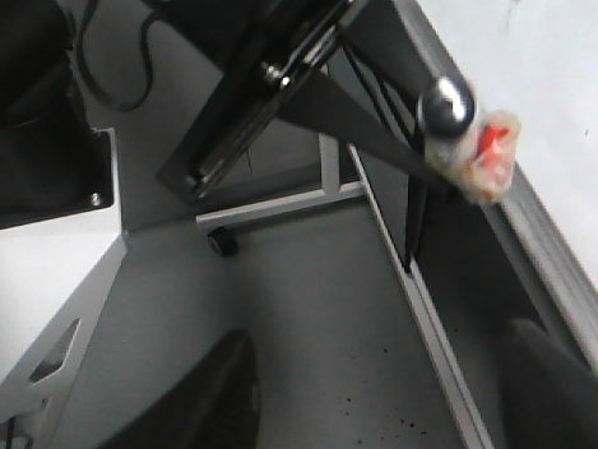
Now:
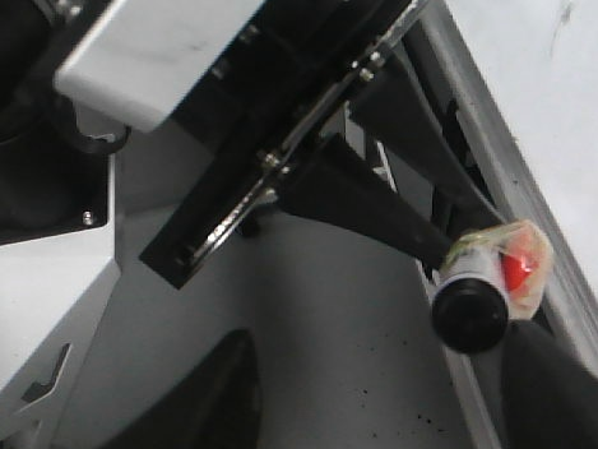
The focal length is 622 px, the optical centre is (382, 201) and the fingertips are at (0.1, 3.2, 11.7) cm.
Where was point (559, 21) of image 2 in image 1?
[512, 0]
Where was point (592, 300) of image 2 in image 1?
[551, 225]
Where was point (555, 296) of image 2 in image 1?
[521, 226]
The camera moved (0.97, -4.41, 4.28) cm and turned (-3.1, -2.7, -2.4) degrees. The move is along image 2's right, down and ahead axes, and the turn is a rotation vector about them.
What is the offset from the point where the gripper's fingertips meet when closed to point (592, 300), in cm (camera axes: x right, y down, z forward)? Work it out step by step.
Same point in image 1: (551, 225)
Lens distortion: small
With the camera's turn undone = (551, 225) rotated by (3.1, 2.7, 2.4) degrees = (582, 199)
Parallax in y = 199 − 300 = -101 px
Pixels from centre = 199 − 201 = -2 px
Depth = (focal length × move down − pixels from centre × move ahead) ÷ parallax = (622 × (-4.41) − (-2) × 4.28) ÷ (-101) = (-2743.02 − (-8.56)) ÷ (-101) = -2734.46 ÷ (-101) = 27.1 cm
Right of the camera = (x − centre x) × depth ÷ focal length = (592 − 382) × 27.1 ÷ 622 = 9.1 cm
Down from the camera = (y − centre y) × depth ÷ focal length = (300 − 201) × 27.1 ÷ 622 = 4.3 cm
From the fingertips = (right, down, depth) − fingertips = (9.1, 4.3, 27.1) − (0.1, 3.2, 11.7) = (9.0, 1.1, 15.4) cm
Is that point where the fingertips would close? no
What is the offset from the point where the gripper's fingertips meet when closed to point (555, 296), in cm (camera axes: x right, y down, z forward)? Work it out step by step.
Same point in image 1: (521, 226)
Lens distortion: small
With the camera's turn undone = (521, 226) rotated by (3.1, 2.7, 2.4) degrees = (551, 199)
Parallax in y = 199 − 296 = -97 px
Pixels from centre = 199 − 201 = -2 px
Depth = (focal length × move down − pixels from centre × move ahead) ÷ parallax = (622 × (-4.41) − (-2) × 4.28) ÷ (-97) = (-2743.02 − (-8.56)) ÷ (-97) = -2734.46 ÷ (-97) = 28.2 cm
Right of the camera = (x − centre x) × depth ÷ focal length = (555 − 382) × 28.2 ÷ 622 = 7.8 cm
Down from the camera = (y − centre y) × depth ÷ focal length = (296 − 201) × 28.2 ÷ 622 = 4.3 cm
From the fingertips = (right, down, depth) − fingertips = (7.8, 4.3, 28.2) − (0.1, 3.2, 11.7) = (7.7, 1.1, 16.5) cm
Is that point where the fingertips would close? no
